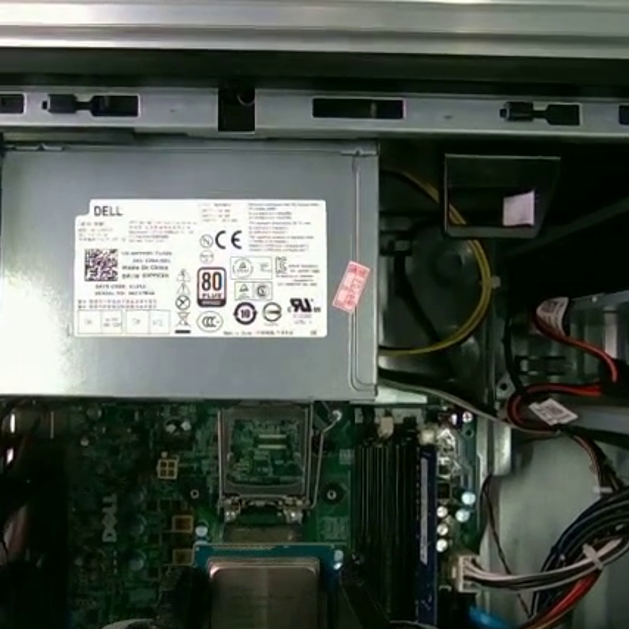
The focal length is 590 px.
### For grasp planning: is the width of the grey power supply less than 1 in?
no

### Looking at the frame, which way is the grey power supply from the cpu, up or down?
up

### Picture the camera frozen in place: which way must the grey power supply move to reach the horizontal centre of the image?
right

